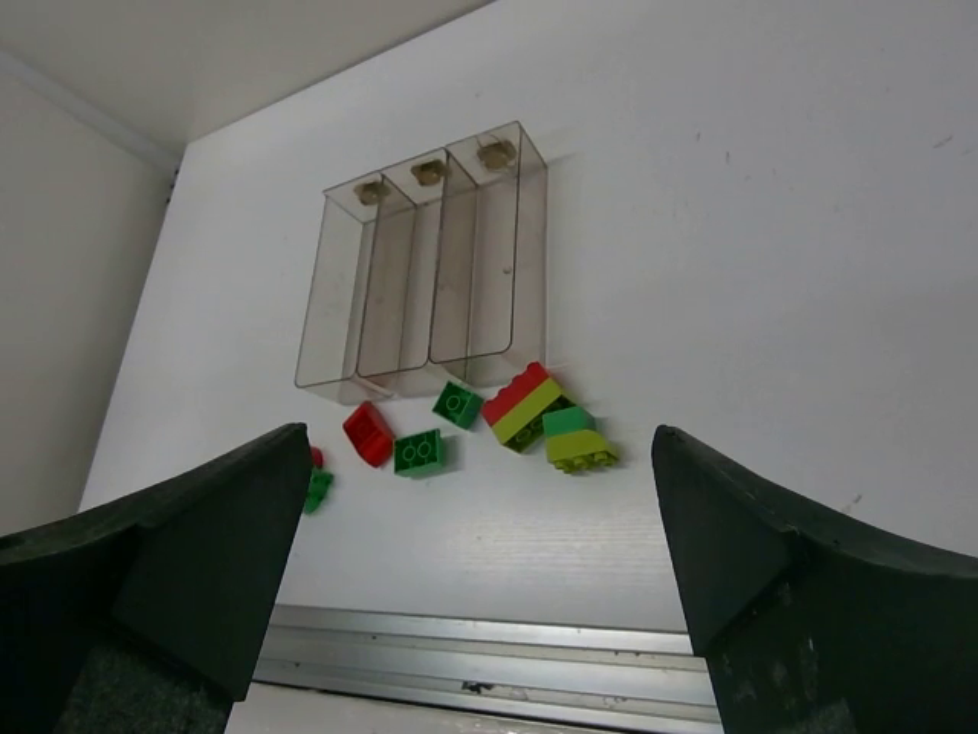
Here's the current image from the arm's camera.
Q1. Which way does the red lego at column 369, row 431 slide in the picture if it's pulled toward the yellow-green lego at column 582, row 450, left or right?
A1. right

Q2. Would sliding the red lego at column 369, row 431 rightward in the image start closing the horizontal gap to the yellow-green lego at column 582, row 450?
A2. yes

